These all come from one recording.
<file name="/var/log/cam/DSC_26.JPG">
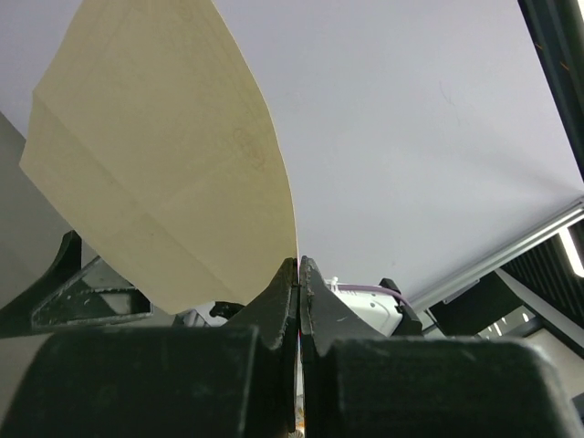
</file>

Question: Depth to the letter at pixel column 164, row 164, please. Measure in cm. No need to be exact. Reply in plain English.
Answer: It's about 19 cm away.

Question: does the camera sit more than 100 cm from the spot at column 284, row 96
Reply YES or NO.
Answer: NO

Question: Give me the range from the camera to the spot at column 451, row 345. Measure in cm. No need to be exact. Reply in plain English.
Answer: That's 3 cm.

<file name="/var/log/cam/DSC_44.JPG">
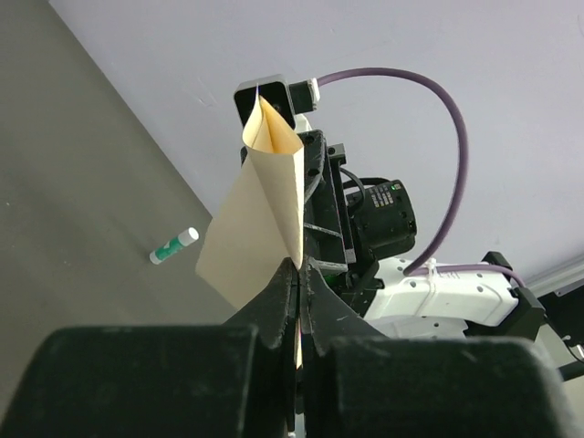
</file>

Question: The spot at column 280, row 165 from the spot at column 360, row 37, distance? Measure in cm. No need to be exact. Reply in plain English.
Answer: approx 61 cm

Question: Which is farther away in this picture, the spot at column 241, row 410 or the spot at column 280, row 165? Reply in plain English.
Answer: The farther one is the spot at column 280, row 165.

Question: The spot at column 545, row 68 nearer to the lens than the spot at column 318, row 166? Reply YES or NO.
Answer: NO

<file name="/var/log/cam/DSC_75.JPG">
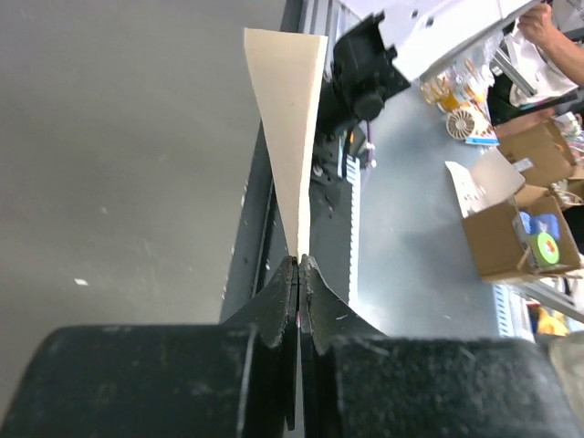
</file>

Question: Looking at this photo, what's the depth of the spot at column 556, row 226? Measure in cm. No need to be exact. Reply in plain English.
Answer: I'd say 57 cm.

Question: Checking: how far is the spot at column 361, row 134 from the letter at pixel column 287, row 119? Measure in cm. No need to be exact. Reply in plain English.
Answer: About 44 cm apart.

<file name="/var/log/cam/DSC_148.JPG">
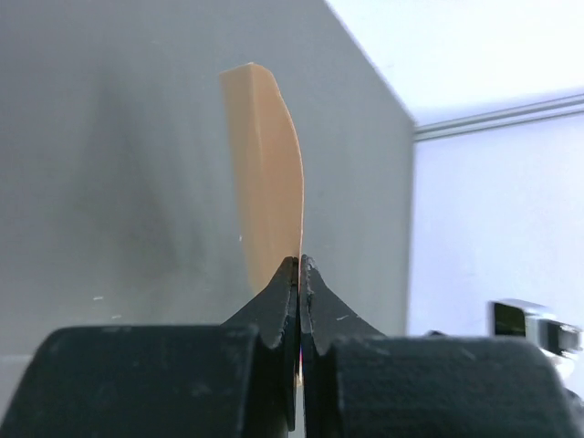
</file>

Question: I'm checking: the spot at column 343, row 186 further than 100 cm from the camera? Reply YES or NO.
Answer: NO

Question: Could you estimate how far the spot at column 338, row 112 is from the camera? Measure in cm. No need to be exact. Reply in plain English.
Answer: It's 57 cm away.

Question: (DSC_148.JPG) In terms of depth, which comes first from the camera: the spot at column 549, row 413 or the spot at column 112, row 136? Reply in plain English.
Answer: That's the spot at column 549, row 413.

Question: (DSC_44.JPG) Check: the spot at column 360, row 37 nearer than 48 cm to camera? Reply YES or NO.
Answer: NO

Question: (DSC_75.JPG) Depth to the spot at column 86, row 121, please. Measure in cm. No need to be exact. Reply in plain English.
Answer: Its depth is about 31 cm.

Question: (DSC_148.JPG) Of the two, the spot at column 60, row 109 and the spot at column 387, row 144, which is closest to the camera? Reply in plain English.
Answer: Should be the spot at column 60, row 109.

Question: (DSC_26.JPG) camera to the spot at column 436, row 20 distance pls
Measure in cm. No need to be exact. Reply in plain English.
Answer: It's roughly 67 cm from the lens.

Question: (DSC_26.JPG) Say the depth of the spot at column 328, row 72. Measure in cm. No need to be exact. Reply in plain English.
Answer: 69 cm.

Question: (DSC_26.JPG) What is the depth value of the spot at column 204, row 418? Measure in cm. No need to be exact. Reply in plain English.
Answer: The depth is 3 cm.

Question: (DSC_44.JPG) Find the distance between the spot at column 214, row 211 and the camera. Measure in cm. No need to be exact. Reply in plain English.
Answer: 76 cm, roughly.

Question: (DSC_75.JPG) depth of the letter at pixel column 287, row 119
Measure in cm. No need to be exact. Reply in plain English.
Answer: Around 14 cm.

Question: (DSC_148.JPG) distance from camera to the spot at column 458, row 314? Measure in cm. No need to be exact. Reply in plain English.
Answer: Around 74 cm.

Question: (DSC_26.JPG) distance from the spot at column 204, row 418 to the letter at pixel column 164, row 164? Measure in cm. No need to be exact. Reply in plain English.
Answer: Best guess: 18 cm.

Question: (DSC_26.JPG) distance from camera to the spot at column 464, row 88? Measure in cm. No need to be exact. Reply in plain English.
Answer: The depth is 72 cm.

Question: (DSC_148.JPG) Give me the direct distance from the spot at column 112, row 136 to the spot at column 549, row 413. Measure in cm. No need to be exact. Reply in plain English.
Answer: 31 cm

